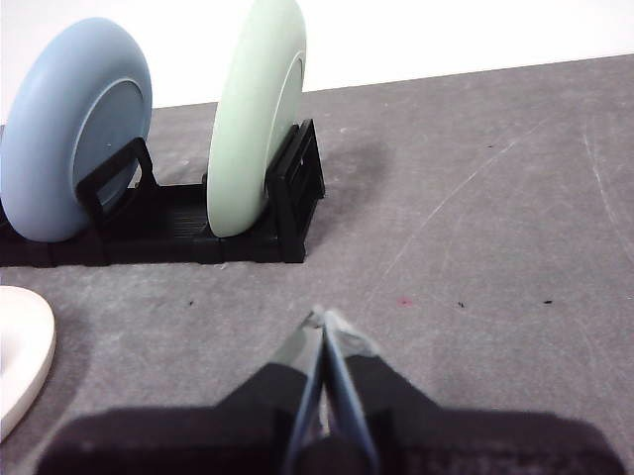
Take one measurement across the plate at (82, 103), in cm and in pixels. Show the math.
Actual size ≈ 17.8 cm
Edge pixels: (10, 220), (131, 38)
Size in the image = √((131 - 10)² + (220 - 38)²) = 219 px
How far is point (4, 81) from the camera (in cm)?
80.9
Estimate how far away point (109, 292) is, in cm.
36.7
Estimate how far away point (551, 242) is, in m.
0.335
